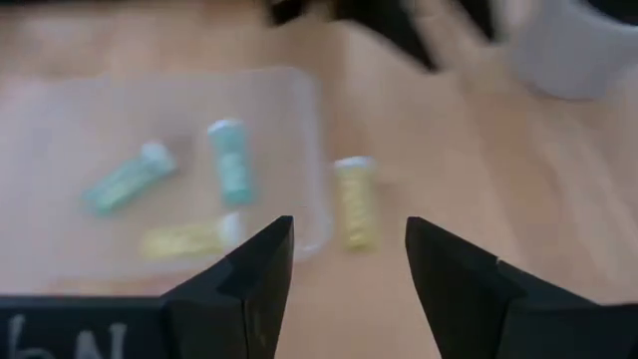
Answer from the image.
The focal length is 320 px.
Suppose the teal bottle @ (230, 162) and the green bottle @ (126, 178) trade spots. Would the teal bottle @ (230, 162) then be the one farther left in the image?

Yes.

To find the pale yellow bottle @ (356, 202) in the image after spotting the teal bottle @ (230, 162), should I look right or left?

Right.

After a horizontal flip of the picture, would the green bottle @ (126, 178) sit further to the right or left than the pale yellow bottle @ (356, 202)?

Right.

